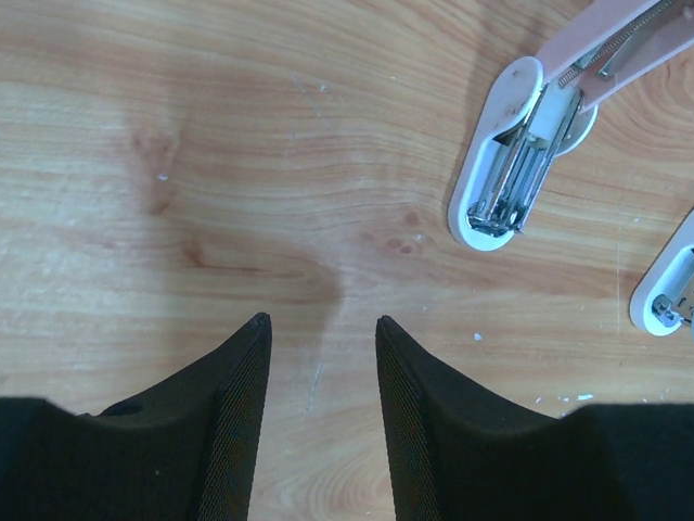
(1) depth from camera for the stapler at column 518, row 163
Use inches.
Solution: About 6.5 inches
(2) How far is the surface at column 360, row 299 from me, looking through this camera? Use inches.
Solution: About 6.8 inches
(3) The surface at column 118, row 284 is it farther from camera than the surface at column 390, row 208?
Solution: No
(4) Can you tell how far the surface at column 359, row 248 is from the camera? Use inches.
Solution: About 6.7 inches
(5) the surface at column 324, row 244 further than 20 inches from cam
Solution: No
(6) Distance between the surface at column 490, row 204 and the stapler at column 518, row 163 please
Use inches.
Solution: About 0.7 inches
